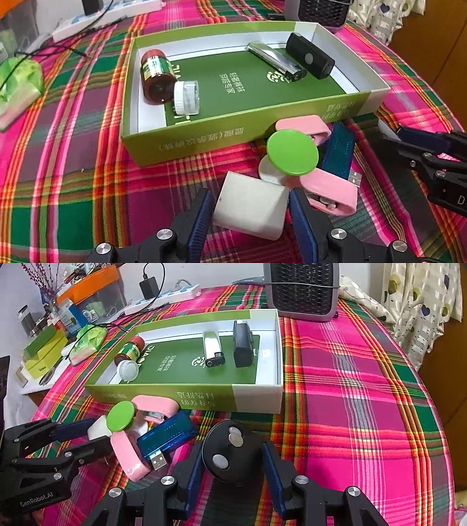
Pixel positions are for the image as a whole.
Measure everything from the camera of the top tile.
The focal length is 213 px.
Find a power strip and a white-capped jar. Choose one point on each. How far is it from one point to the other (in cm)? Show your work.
Power strip: at (108, 13), depth ≈ 29.4 cm
White-capped jar: at (186, 98), depth ≈ 15.3 cm
Offset across the image ≈ 31.2 cm
Depth offset = 29.4 - 15.3 = 14.1 cm
Straight-line distance = √(offset across the image² + depth offset²) = √(31.2² + 14.1²) = 34.2 cm
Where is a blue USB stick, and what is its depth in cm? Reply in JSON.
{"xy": [340, 152], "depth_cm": 14.9}
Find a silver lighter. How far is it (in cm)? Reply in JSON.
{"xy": [276, 59], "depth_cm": 22.1}
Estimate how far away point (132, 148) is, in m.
0.121
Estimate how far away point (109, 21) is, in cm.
30.5
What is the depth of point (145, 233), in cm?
11.3
